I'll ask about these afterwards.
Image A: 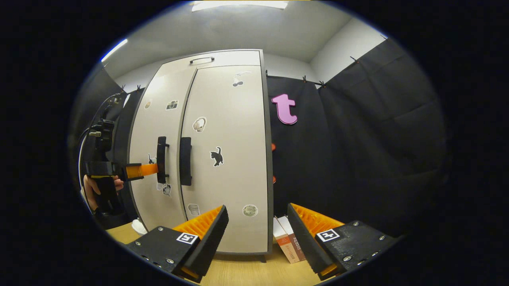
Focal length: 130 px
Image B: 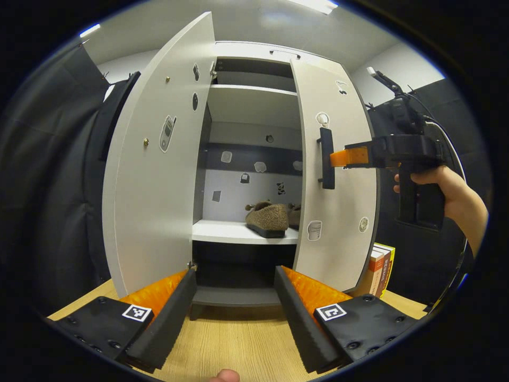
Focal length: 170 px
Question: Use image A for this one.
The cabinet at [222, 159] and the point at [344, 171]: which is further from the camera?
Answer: My answer is the point at [344, 171].

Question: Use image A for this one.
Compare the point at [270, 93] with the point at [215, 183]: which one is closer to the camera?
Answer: It's the point at [215, 183].

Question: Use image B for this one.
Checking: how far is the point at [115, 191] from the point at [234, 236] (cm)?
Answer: Around 33.0 centimeters.

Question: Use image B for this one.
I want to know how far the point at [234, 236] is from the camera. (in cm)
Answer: I'd estimate 39.7 centimeters.

